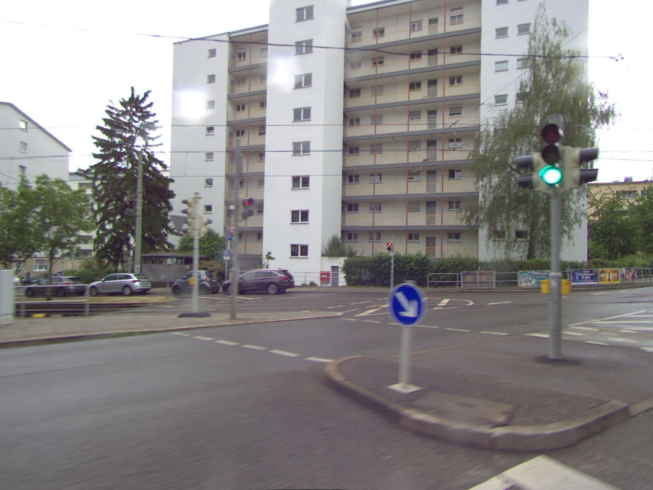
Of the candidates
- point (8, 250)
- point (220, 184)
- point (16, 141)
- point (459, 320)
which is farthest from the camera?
point (16, 141)

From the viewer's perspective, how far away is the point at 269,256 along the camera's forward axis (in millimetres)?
34034

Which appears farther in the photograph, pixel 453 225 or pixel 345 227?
pixel 345 227

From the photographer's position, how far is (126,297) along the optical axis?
19.4m

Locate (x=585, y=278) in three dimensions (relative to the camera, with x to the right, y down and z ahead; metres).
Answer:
(15.55, 1.94, 24.89)

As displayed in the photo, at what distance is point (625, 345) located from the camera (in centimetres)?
665

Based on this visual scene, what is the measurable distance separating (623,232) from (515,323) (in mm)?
56078

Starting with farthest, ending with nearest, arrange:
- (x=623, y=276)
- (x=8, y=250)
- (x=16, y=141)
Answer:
1. (x=16, y=141)
2. (x=623, y=276)
3. (x=8, y=250)

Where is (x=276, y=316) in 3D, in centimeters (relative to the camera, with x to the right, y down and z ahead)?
(-121, 167, 970)

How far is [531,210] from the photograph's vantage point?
26.8 metres

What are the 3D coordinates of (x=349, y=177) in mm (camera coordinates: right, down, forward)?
(2453, -6966, 43220)

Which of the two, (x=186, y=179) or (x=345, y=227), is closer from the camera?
(x=345, y=227)

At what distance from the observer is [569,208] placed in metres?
32.8

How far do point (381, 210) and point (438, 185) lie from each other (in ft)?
18.3

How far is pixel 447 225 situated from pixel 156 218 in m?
26.2

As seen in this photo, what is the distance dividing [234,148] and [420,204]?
3009cm

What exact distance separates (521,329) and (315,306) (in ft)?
20.9

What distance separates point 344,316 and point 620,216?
186 feet

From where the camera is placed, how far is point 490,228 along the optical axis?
2819 cm

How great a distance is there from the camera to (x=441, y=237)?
122 feet

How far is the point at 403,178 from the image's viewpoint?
38.5 m

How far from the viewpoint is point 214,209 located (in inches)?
1687
